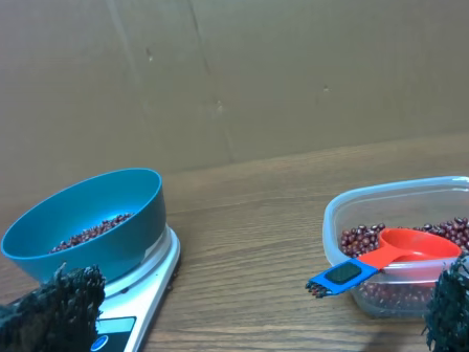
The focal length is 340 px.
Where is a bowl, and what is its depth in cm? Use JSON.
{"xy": [123, 191], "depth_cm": 44.5}
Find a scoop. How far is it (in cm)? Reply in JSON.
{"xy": [409, 245], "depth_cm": 28.2}
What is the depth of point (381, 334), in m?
0.276
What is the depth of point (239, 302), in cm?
34.0
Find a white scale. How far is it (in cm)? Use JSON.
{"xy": [134, 293], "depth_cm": 34.8}
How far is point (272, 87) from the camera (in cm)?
59.1
